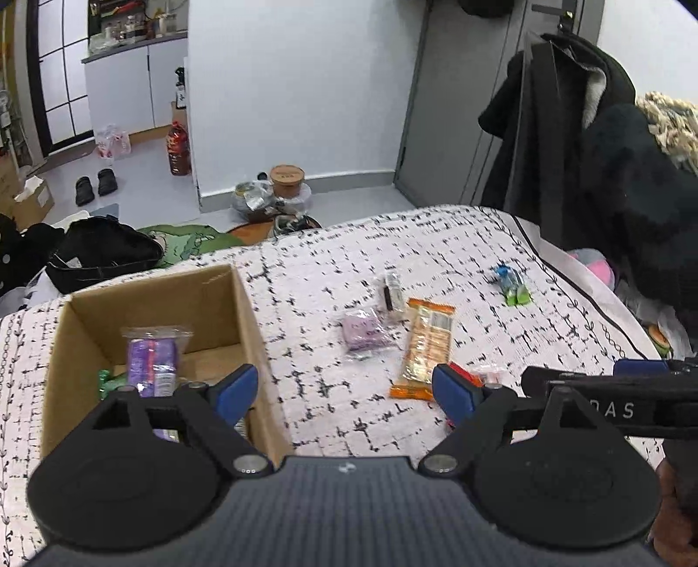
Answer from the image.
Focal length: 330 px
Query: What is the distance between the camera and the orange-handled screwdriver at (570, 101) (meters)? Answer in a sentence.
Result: I can't answer that: there isn't an orange-handled screwdriver in the photo.
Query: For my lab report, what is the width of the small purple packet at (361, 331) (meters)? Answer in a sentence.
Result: Side to side, the width of the small purple packet at (361, 331) is about 0.04 m.
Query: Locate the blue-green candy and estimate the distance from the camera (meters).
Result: (512, 285), 0.35 m
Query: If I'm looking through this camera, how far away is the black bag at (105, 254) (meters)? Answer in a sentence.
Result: The distance between the lens and the black bag at (105, 254) is 0.78 m.
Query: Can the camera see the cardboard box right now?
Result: yes
